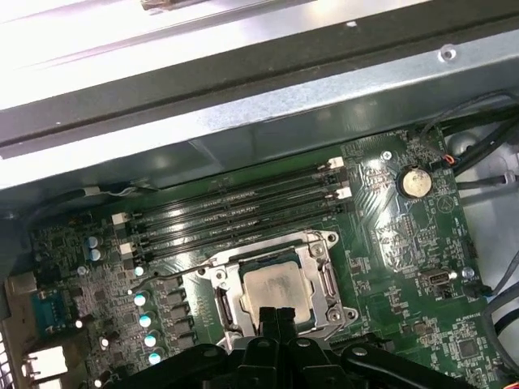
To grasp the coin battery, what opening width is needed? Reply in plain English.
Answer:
I'd estimate 0.9 inches.
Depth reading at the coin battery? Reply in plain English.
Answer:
Somewhere near 8.7 inches.
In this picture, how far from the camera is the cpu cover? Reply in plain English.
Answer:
It's 8.6 inches away.
